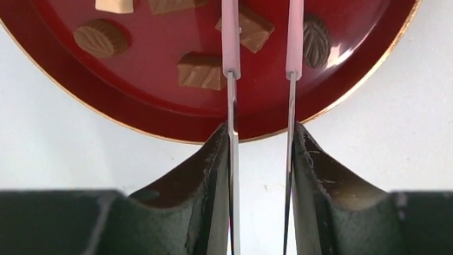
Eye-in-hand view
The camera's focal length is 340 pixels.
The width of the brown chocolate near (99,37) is 3 cm.
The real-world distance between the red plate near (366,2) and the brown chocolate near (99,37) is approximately 19 cm.
